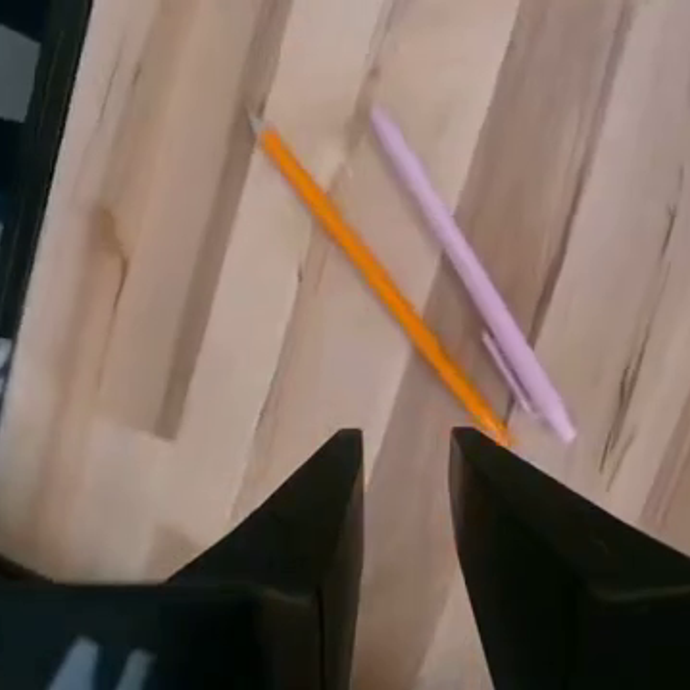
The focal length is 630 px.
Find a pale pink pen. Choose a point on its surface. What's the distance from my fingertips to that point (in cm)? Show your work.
Where the fingertips would meet: at (413, 455), depth ≈ 10.9 cm
Pale pink pen: at (506, 345), depth ≈ 23.4 cm
Ahead = object depth - fingertip depth = 23.4 - 10.9 = 12.5 cm
Right of the fingertips ≈ 4.7 cm
Down from the fingertips ≈ -2.0 cm
Distance = √(ahead² + right² + down²) = √(12.5² + 4.7² + (-2.0)²) = 13.5 cm
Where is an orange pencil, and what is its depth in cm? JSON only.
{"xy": [275, 150], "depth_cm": 25.4}
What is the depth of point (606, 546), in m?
0.066
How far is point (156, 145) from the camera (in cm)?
27.2
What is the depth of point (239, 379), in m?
0.270
